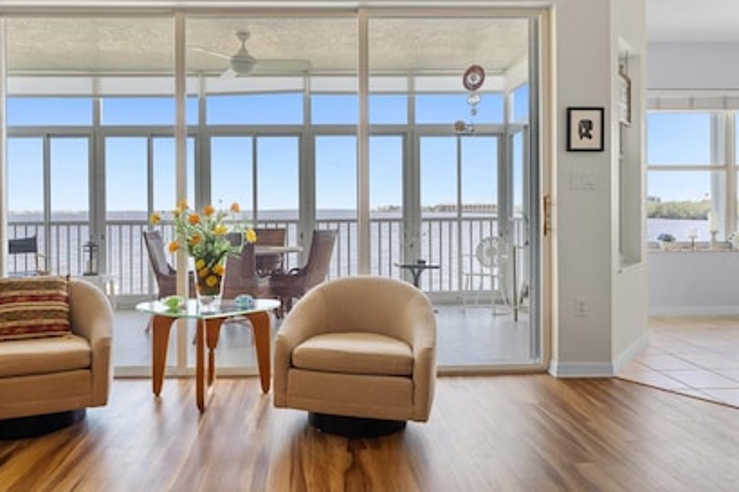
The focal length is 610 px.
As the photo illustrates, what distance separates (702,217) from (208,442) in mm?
5779

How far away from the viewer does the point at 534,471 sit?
9.09ft

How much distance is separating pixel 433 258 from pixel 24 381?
8.80ft

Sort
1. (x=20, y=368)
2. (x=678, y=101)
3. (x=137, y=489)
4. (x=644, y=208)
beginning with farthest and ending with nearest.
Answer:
1. (x=678, y=101)
2. (x=644, y=208)
3. (x=20, y=368)
4. (x=137, y=489)

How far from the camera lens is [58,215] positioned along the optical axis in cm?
415

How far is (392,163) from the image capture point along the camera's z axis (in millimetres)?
4309

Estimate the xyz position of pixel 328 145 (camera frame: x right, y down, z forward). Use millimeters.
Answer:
(-294, -717, 4273)

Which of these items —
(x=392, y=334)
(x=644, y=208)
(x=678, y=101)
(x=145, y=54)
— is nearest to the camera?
(x=392, y=334)

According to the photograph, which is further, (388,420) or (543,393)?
(543,393)

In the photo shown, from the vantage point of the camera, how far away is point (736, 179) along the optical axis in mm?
6662

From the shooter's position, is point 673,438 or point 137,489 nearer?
point 137,489

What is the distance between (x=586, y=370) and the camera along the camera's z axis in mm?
4343

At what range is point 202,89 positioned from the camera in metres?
4.16

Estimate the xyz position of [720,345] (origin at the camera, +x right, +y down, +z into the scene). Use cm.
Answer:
(281, 79, 524)

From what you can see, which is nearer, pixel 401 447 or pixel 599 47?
pixel 401 447

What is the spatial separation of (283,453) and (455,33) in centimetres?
303

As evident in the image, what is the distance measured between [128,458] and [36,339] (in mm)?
983

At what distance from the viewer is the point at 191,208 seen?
417 cm

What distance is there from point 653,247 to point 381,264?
364 centimetres

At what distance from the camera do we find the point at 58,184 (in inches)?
163

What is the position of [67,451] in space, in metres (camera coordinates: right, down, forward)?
(-1.44, 0.97, 2.85)

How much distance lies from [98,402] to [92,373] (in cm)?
15

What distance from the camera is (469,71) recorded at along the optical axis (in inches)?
171
